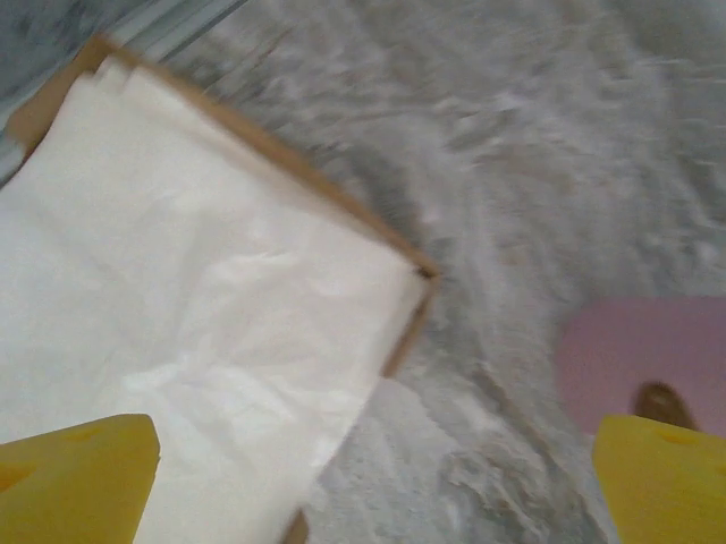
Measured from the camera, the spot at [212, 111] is 227 mm away.
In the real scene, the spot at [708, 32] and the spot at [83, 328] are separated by 514 mm, point to point.
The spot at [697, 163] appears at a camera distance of 361 mm.
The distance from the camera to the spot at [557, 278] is 318 mm.
